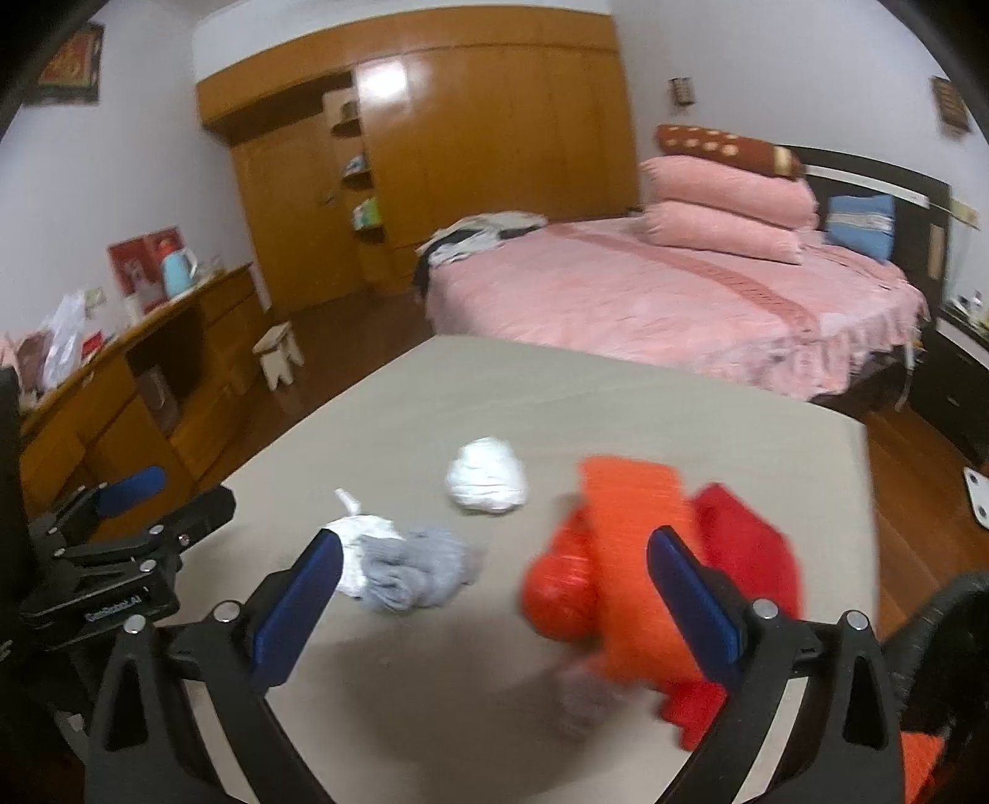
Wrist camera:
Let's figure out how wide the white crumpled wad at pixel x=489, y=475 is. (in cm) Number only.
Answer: 5.6
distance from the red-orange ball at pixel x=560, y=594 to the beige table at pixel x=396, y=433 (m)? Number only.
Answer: 0.246
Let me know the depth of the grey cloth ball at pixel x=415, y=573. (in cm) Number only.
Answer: 18.6
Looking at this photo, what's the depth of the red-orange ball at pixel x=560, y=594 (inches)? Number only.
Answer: 6.8
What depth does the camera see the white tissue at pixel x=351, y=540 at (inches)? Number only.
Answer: 8.3
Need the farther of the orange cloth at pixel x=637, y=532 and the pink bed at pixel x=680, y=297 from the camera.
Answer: pink bed
